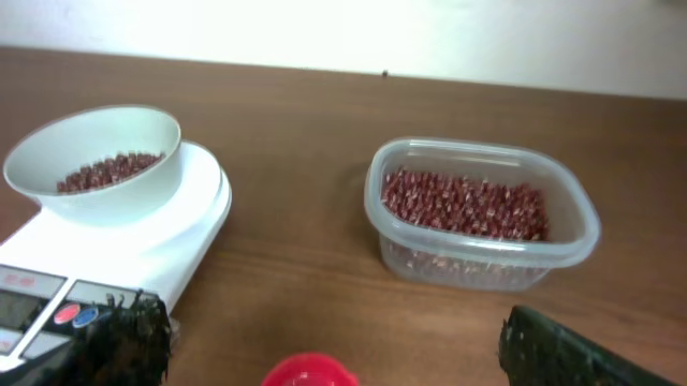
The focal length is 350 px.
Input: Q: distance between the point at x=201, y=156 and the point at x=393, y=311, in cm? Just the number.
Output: 22.9
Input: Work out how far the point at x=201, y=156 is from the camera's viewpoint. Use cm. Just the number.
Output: 33.9
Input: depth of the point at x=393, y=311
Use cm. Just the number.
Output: 26.6
